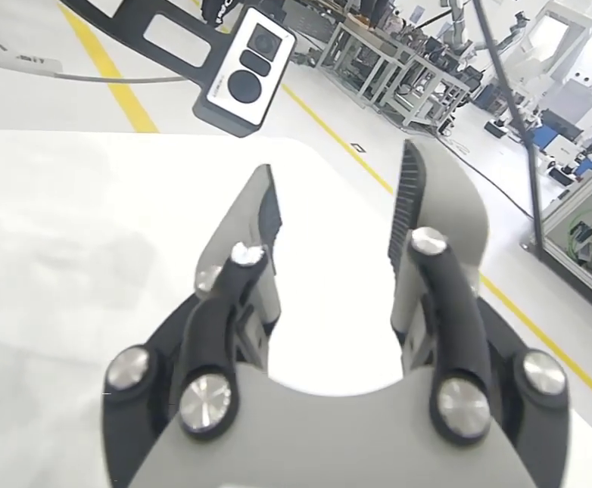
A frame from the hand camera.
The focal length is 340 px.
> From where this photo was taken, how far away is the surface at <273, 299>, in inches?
Somewhere near 3.8 inches.
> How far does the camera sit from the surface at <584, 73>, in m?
Roughly 4.834 meters.
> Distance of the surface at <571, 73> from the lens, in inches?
192.0 inches or so.
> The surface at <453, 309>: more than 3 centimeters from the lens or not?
Yes.
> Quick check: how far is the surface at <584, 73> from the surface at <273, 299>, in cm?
They're about 753.6 centimeters apart.
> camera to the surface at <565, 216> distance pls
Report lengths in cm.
Its depth is about 256.8 centimeters.
